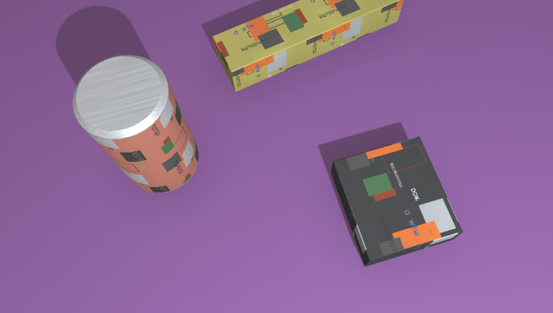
**Question:** Give the depth of the box near (394, 201) relative to the camera. Report lengths in centimetres. Round it. Digits only.
**Answer:** 39

**Question:** Say the depth of the can near (137, 122). Report lengths in centimetres. Round it. Digits only.
**Answer:** 32

**Question:** Roughly how far is the can near (137, 122) from the box near (394, 201) in the actual scene in centimetres? Round it. Digits only.
**Answer:** 21

**Question:** Of the surface at (227, 64) and the surface at (368, 244), which has the smaller depth?
**Answer:** surface at (368, 244)

**Question:** Between the surface at (378, 21) and the surface at (526, 274), which is nearer the lens?
**Answer:** surface at (526, 274)

**Question:** Is it the surface at (304, 123) or the surface at (119, 119) that's farther from the camera?
**Answer:** surface at (304, 123)

**Question:** Measure how far the surface at (133, 92) and the surface at (368, 244) are from each other. Report lengths in centimetres. Round it. Digits only.
**Answer:** 21

**Question:** Give the 3D distance separating the surface at (227, 64) and the surface at (119, 119). Report lengths in centimetres. Round it. Digits only.
**Answer:** 14

